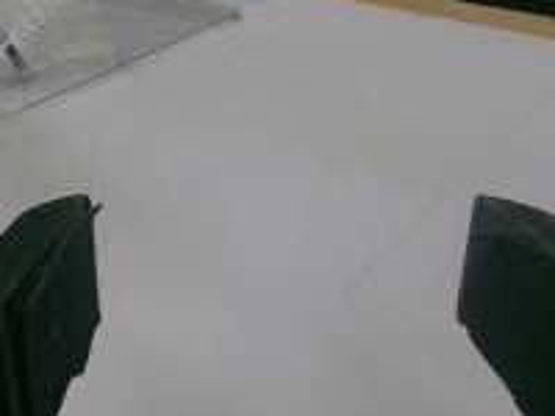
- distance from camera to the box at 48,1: 323 millimetres
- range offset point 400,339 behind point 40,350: 130 millimetres
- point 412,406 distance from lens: 184 millimetres
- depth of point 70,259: 86 millimetres
